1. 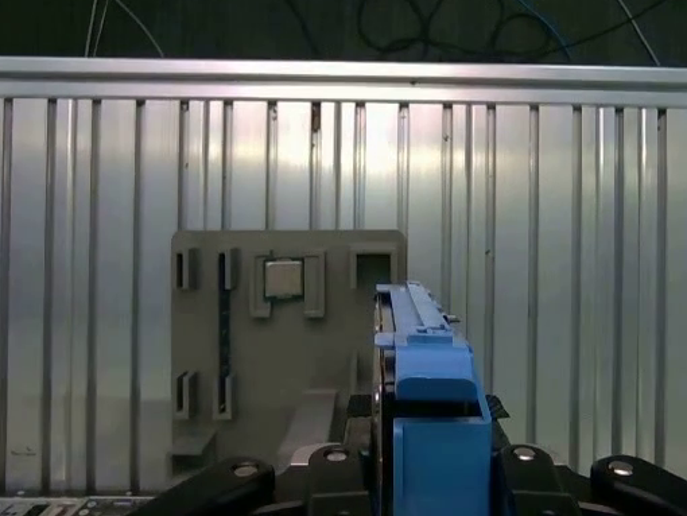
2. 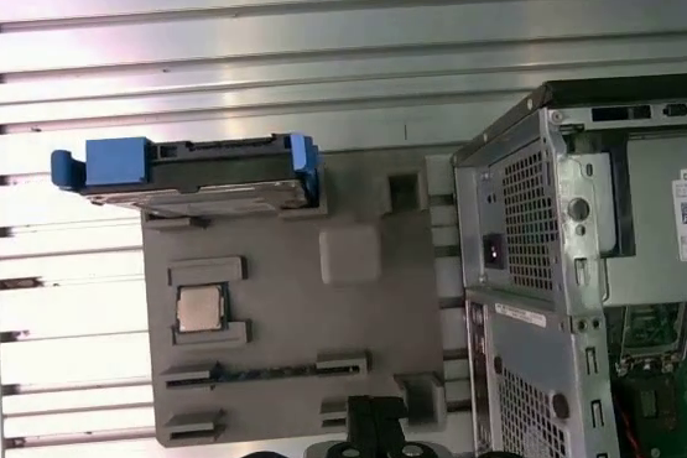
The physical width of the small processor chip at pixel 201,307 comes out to 3cm.
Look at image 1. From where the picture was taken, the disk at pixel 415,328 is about 15cm away.
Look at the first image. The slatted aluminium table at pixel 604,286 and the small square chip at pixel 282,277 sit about 29cm from each other.
